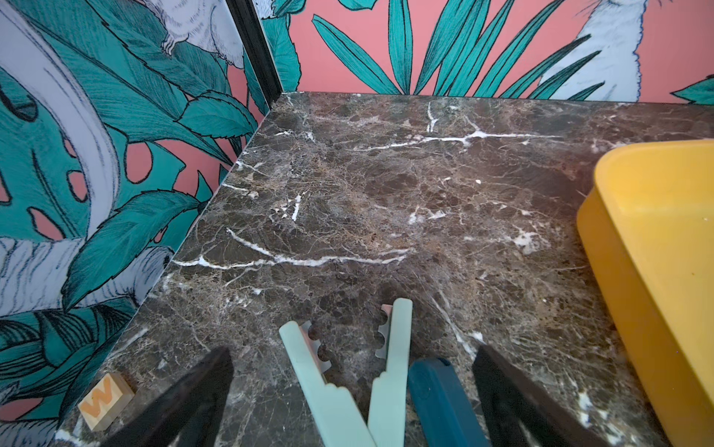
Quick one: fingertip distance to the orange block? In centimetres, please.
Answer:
26.8
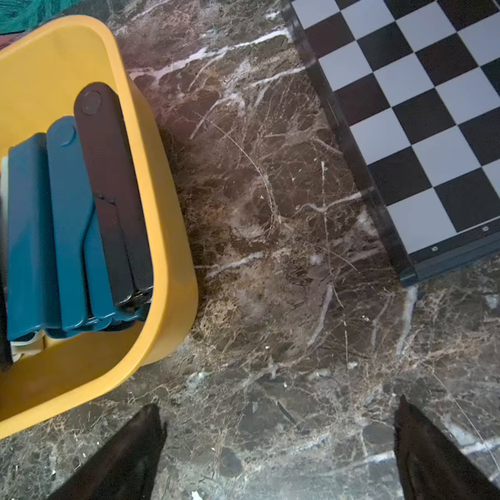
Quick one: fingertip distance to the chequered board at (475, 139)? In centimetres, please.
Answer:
17.4
